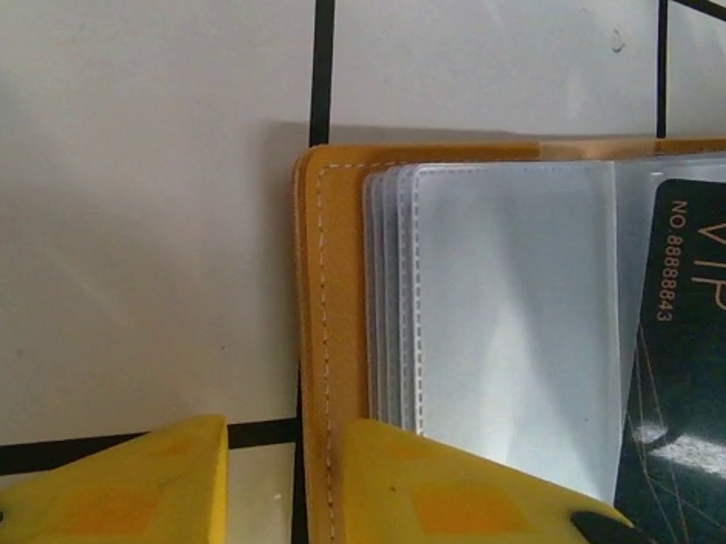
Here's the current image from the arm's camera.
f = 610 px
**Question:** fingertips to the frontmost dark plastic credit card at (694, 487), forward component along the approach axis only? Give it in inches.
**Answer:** 0.6in

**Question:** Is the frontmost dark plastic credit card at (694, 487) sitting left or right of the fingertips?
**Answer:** right

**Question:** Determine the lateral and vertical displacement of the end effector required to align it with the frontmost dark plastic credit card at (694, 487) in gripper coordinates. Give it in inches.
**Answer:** 3.2in right; 1.1in down

